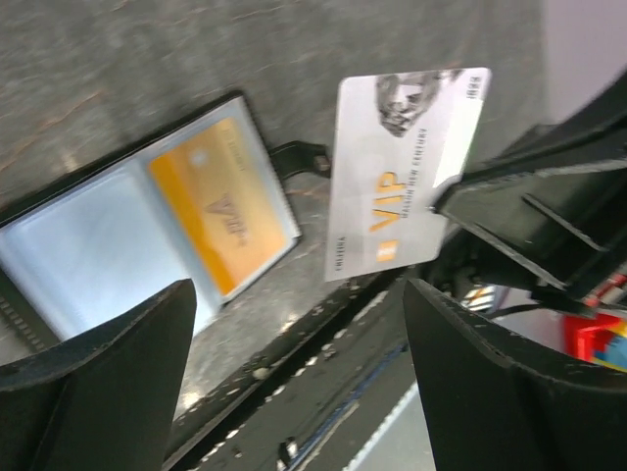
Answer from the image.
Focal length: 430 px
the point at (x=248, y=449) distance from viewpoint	276 mm
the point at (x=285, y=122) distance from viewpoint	267 mm
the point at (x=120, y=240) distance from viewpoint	195 mm
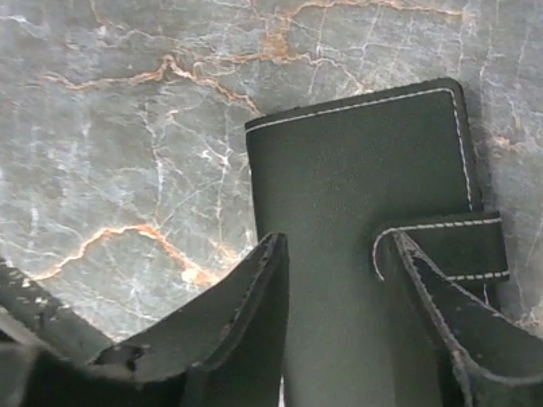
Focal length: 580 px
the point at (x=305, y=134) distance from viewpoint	191 mm
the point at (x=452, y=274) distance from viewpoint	171 mm
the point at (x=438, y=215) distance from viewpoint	173 mm
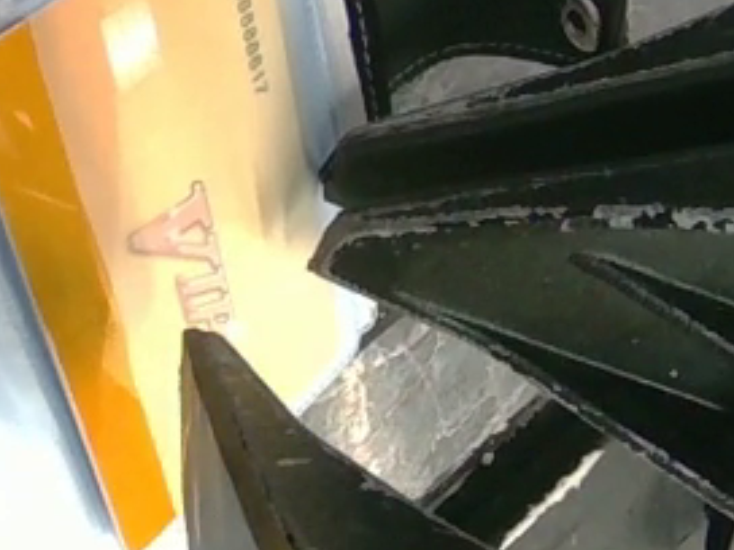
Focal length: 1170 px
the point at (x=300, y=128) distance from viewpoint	177 mm
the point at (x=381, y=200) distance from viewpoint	180 mm
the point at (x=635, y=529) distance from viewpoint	348 mm
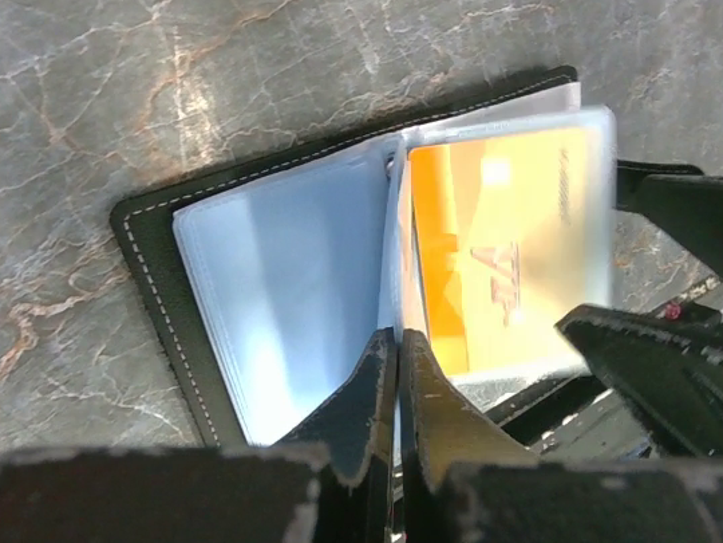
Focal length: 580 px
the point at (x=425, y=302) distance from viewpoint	193 mm
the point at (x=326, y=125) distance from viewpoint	165 mm
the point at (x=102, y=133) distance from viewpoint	137 mm
